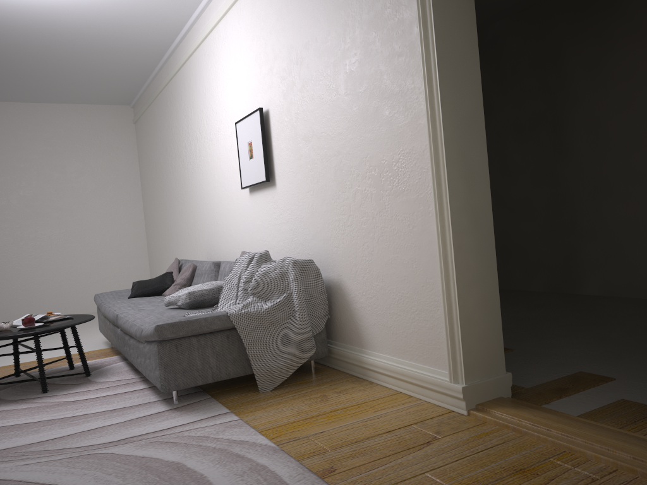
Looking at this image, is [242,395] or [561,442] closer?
[561,442]

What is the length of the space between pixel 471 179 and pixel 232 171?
301 cm

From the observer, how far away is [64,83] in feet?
24.6

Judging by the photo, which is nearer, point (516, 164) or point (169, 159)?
point (516, 164)

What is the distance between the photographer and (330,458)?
2.29 meters

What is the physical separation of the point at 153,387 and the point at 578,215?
14.9 feet

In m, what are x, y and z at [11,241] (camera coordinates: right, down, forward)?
(-4.86, -0.02, 8.12)

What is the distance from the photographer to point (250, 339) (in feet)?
10.9

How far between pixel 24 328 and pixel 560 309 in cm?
445

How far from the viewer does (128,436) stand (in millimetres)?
2745

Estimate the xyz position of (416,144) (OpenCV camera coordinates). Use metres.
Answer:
(0.35, -0.49, 2.79)

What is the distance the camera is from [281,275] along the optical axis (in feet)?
11.6

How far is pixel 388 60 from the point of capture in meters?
2.93

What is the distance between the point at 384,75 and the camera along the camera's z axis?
2.98 m

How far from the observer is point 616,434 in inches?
85.2

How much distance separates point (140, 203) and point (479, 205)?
24.5 feet

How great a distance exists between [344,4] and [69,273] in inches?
274

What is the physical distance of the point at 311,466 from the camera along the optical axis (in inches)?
87.8

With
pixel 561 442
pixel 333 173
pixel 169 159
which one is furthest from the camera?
pixel 169 159

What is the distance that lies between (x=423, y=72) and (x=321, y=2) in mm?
1198

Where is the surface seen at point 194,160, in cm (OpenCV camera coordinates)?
(-169, -92, 624)

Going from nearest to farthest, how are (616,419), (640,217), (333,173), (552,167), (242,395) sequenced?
1. (616,419)
2. (242,395)
3. (333,173)
4. (640,217)
5. (552,167)

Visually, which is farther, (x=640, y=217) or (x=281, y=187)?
(x=640, y=217)
